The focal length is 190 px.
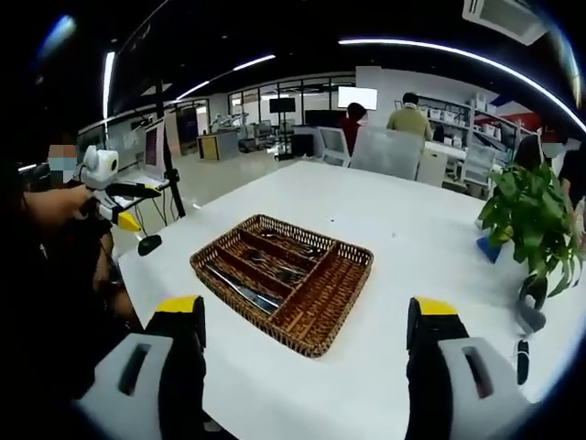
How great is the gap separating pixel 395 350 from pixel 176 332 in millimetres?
332

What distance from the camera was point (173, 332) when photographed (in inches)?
2.47

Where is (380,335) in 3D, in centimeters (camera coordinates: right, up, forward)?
(13.5, -21.6, 27.3)

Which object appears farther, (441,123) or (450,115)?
(441,123)

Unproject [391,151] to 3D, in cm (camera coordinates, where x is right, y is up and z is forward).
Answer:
(53.2, 37.9, 104.9)

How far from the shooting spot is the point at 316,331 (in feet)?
0.954

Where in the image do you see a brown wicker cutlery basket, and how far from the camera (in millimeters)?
[322, 302], 344 millimeters

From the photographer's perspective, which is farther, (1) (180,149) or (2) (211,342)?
(1) (180,149)

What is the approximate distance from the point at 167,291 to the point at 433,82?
225.87 inches

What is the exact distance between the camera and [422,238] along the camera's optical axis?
502 millimetres

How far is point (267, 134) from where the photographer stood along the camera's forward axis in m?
6.071

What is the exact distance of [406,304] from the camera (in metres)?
0.323

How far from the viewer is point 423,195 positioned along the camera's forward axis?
2.511 ft

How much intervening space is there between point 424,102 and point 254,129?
524.7cm

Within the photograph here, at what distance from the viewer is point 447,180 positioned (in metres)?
2.438

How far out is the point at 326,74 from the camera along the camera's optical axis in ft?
16.425

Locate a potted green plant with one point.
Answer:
(531, 210)

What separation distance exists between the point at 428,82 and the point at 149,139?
217.43 inches

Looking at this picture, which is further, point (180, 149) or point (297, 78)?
point (180, 149)
